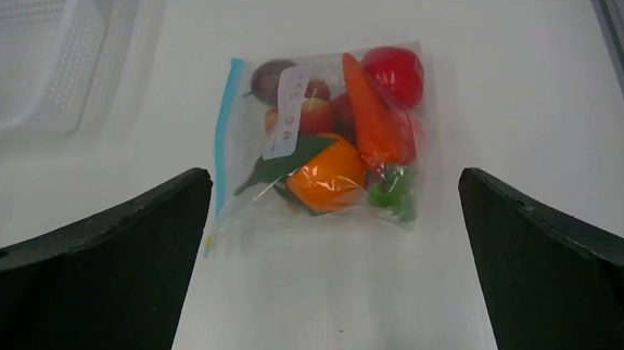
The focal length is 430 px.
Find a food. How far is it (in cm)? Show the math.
Pixel: (395, 67)
Endpoints: (380, 48), (419, 101)
Apparent span = √((419 − 380)² + (101 − 48)²) = 66 px
Actual span ≈ 7.3 cm
Distance = focal length × actual span ÷ apparent span = 430 × 7.3 ÷ 66 = 47.6 cm
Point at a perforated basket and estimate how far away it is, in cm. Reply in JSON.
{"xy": [41, 22], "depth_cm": 68.2}
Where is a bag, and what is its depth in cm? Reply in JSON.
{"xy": [320, 132], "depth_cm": 40.7}
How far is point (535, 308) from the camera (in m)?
0.093
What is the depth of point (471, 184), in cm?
14.0
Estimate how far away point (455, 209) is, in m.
0.451
